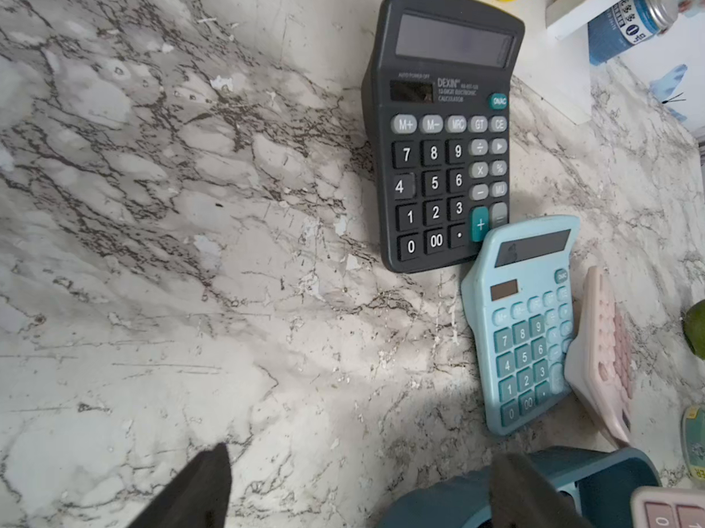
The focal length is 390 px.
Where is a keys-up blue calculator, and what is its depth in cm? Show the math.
Location: (515, 289)
Endpoints: (510, 432), (522, 222)
Apparent size = √((522 - 510)² + (432 - 222)²) = 210 px
Physical size ≈ 14.5 cm
Distance from the camera = focal length · physical size / apparent size = 390 · 14.5 / 210 = 26.9 cm
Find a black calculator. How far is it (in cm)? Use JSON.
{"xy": [435, 88], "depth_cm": 23.3}
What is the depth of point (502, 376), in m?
0.277
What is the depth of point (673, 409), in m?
0.464
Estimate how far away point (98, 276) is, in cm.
17.1
